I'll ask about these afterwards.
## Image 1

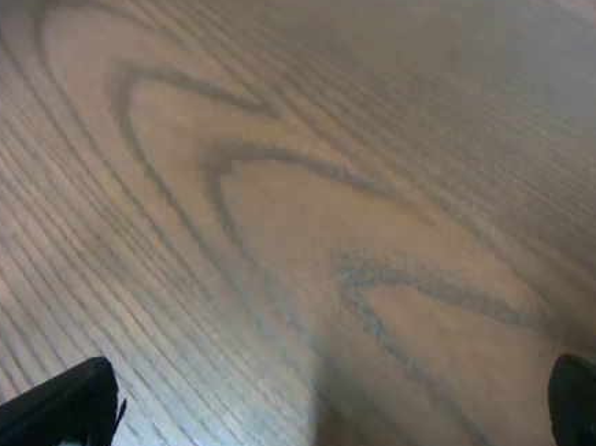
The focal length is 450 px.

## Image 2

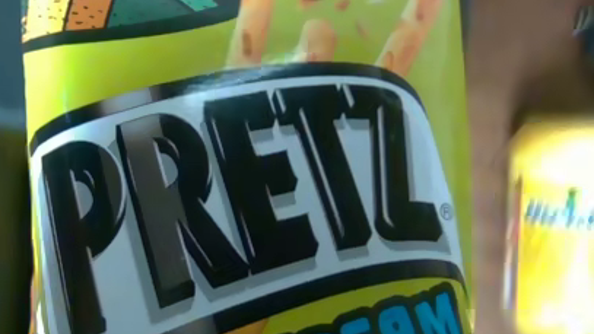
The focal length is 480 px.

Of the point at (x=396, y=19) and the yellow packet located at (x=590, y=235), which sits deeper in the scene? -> the yellow packet located at (x=590, y=235)
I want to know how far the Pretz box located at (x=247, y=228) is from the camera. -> 6.4 cm
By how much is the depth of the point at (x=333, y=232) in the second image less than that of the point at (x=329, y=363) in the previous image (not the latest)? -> 11.5 cm
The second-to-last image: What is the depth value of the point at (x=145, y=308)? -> 20.2 cm
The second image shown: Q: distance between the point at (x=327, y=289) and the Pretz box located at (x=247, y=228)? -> 1.4 cm
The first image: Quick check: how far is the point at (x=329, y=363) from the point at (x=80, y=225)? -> 14.3 cm
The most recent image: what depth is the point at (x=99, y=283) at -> 6.1 cm
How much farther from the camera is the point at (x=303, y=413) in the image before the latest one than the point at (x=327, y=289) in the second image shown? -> 10.9 cm
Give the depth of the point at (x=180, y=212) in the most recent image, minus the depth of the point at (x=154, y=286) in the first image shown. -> -14.4 cm
